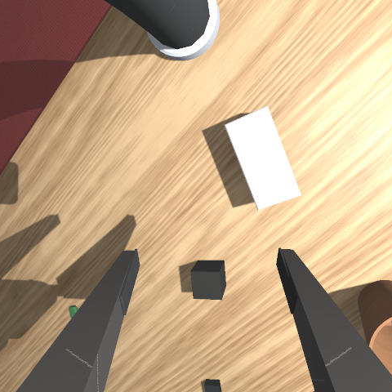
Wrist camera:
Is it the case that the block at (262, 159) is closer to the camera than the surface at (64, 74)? Yes
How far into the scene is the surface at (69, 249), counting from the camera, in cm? 45.9cm
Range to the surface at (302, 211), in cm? 35.4cm
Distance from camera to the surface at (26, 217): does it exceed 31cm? Yes
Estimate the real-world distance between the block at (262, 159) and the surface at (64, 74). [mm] 1314mm
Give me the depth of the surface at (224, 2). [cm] 33.5cm
